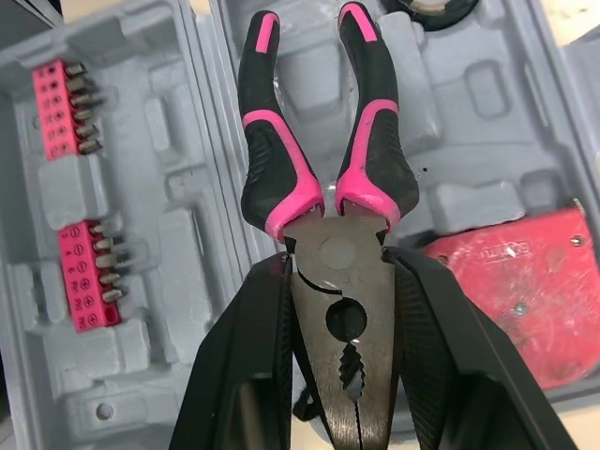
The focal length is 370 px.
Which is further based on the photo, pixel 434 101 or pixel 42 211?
pixel 42 211

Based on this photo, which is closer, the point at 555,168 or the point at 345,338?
the point at 345,338

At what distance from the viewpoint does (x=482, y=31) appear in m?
0.148

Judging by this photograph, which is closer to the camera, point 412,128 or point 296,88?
point 412,128

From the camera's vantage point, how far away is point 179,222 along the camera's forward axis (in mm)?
155

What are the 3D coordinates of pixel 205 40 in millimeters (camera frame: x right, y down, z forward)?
(-43, -81, 159)

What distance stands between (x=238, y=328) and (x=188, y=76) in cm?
13.3

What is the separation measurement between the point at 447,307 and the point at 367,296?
0.065 feet

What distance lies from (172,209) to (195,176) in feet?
0.062

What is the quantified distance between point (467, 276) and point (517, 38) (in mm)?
94

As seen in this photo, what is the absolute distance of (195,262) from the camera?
15.2 centimetres

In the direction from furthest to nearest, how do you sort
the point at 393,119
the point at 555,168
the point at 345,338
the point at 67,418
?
the point at 67,418
the point at 555,168
the point at 393,119
the point at 345,338

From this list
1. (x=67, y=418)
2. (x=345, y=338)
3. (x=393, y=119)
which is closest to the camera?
(x=345, y=338)

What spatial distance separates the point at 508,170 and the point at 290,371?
119mm

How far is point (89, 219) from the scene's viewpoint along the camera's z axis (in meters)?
0.163

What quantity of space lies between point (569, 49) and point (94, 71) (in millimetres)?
206

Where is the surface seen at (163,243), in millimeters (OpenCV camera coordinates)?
(-60, 8, 156)

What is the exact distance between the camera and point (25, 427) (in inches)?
5.98

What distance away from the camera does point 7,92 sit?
18.4 centimetres

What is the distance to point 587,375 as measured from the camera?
122 millimetres

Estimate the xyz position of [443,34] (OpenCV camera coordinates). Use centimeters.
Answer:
(5.9, -8.0, 15.3)

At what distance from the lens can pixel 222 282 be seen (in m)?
0.155

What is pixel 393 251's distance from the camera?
0.297 ft
